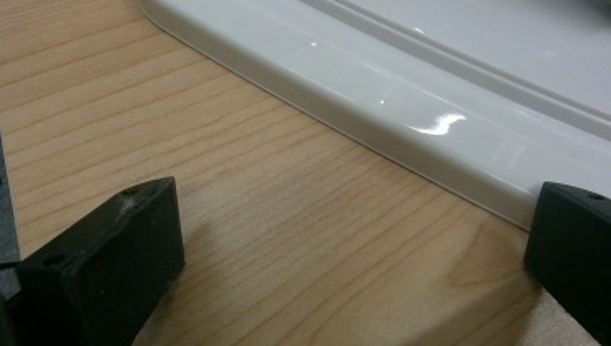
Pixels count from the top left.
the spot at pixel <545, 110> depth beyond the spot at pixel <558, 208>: 1.0 in
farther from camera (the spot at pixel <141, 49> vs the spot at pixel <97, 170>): the spot at pixel <141, 49>
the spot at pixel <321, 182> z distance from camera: 4.3 in
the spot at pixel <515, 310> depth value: 3.6 in
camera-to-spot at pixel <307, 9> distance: 4.9 in
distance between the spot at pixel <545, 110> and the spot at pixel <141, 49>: 5.4 in
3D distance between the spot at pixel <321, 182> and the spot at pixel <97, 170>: 2.7 in
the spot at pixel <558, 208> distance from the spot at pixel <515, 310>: 1.2 in
